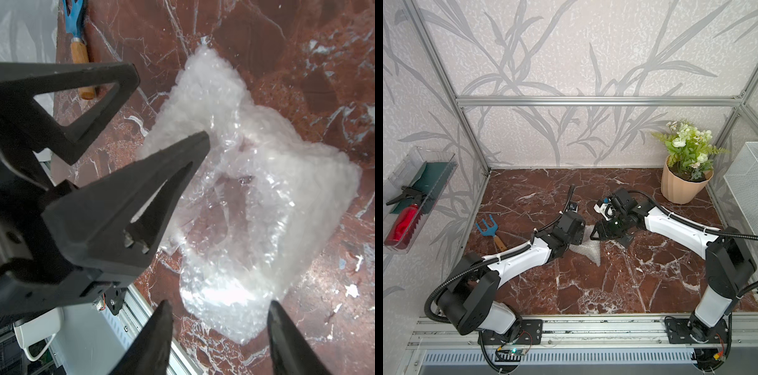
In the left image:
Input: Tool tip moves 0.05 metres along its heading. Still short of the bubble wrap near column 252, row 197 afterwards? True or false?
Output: False
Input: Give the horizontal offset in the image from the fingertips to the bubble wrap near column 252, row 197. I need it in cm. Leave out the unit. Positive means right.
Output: +1.7
